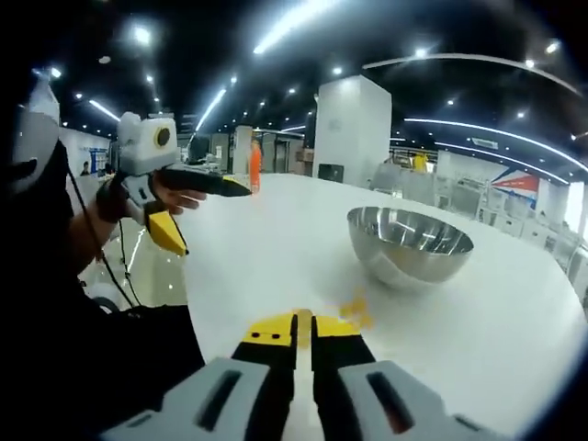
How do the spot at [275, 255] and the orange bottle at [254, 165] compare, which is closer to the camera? spot at [275, 255]
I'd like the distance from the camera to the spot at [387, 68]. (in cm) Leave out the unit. 229.9
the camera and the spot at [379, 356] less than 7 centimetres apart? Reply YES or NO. NO
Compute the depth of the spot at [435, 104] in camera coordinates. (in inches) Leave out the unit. 115.0
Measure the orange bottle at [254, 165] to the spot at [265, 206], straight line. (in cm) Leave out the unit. 23.9
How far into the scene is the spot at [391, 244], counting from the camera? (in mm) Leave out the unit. 193
